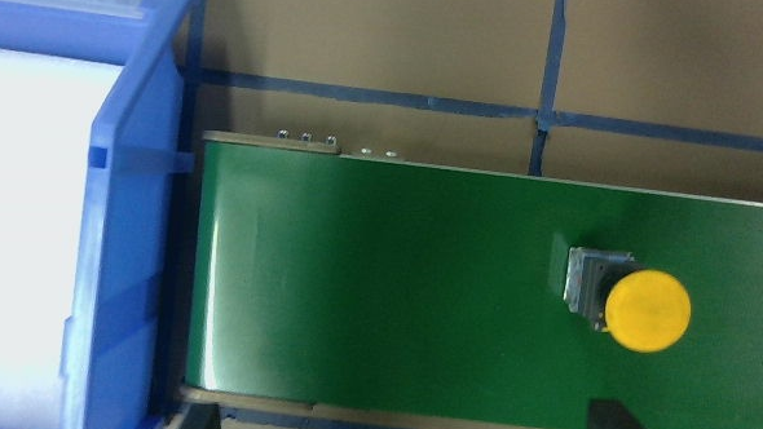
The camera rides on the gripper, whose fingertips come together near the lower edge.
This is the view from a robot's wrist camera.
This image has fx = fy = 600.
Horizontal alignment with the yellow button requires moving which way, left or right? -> right
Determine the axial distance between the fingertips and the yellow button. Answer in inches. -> 5.2
